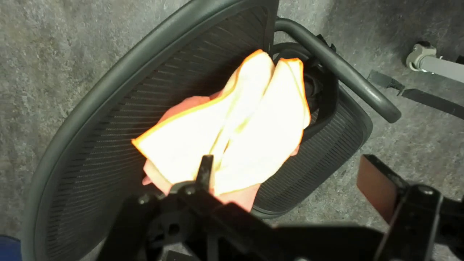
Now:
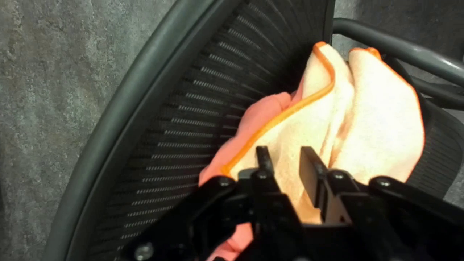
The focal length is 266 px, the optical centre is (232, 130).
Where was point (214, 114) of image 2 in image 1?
[158, 100]
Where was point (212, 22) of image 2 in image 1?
[160, 57]
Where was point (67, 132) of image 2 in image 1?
[25, 30]
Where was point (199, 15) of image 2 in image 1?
[151, 54]
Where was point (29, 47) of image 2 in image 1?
out of view
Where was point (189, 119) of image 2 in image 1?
[138, 104]
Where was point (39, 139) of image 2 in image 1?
out of view
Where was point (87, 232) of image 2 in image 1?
[63, 161]
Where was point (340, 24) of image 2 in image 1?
[289, 26]
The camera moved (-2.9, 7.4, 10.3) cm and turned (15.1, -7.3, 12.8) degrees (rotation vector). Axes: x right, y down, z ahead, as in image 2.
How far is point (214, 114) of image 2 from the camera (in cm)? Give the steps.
In image 1: (158, 100)
Lens distortion: small
Without the rotation = (158, 100) rotated by (-15.1, 7.3, -12.8) degrees = (196, 183)
Shift in y = 183 - 114 = 69 px
Pixels from centre = 183 - 130 = 53 px
Depth = (focal length · move down - pixels from centre · move ahead) / shift = (266 · 7.4 - 53 · 10.3) / 69 = (1968.4 - 545.9) / 69 = 1422.5 / 69 = 20.6 cm
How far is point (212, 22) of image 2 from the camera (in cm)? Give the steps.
In image 1: (160, 57)
Lens distortion: small
Without the rotation = (160, 57) rotated by (-15.1, 7.3, -12.8) degrees = (191, 142)
Shift in y = 142 - 22 = 120 px
Pixels from centre = 142 - 130 = 12 px
Depth = (focal length · move down - pixels from centre · move ahead) / shift = (266 · 7.4 - 12 · 10.3) / 120 = (1968.4 - 123.6) / 120 = 1844.8 / 120 = 15.4 cm
